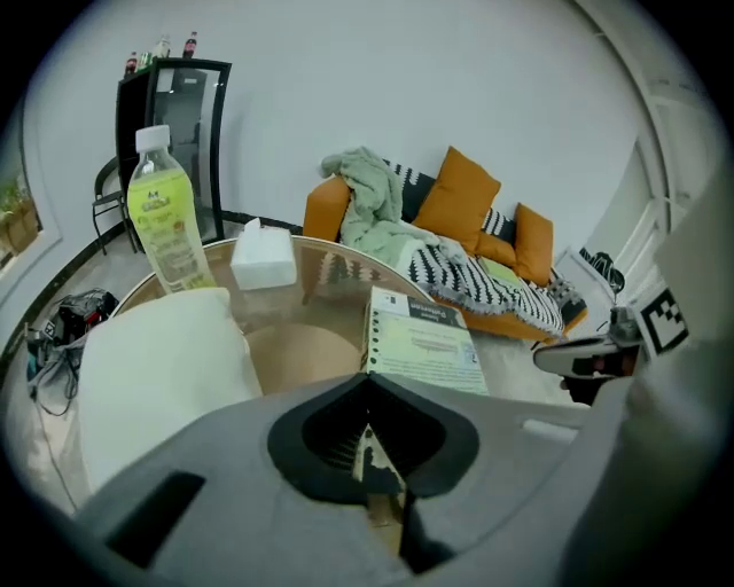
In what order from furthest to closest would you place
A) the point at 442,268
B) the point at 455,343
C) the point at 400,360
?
the point at 442,268
the point at 455,343
the point at 400,360

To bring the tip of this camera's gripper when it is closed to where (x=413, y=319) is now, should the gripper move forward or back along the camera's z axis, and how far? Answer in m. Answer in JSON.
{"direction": "forward", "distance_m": 0.134}

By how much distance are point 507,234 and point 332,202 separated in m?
1.212

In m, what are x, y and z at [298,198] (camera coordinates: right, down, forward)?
(-0.453, -0.598, 1.028)

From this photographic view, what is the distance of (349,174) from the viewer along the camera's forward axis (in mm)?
545

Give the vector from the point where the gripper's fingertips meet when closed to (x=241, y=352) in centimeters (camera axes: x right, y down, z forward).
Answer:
(-12.5, 0.6, 2.5)

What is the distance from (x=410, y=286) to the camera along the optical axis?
0.374 m

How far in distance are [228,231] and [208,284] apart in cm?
128.6

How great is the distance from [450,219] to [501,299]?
453mm

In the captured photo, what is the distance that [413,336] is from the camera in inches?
8.70

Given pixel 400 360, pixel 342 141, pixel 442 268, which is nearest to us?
pixel 400 360

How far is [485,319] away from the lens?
660 millimetres

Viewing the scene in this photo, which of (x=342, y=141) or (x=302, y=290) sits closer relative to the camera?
(x=302, y=290)

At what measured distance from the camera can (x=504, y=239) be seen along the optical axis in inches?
39.17

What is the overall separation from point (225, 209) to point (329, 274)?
140.1 cm

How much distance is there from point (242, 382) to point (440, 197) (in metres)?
0.983

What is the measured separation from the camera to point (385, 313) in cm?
23.8

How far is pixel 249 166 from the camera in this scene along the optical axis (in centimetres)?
87.2

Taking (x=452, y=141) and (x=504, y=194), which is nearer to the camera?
(x=452, y=141)

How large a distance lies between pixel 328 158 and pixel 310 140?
1.233 feet

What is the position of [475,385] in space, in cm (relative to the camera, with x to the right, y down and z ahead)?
(14.0, 12.6, 18.6)

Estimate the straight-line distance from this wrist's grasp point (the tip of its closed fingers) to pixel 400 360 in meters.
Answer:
0.091

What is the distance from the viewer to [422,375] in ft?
0.597

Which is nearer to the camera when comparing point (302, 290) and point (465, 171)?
point (302, 290)

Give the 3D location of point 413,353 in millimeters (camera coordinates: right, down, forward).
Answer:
(57, 80, 202)

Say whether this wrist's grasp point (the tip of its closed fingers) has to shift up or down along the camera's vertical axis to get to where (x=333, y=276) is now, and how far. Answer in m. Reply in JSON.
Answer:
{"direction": "up", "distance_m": 0.077}

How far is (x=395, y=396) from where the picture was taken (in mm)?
73
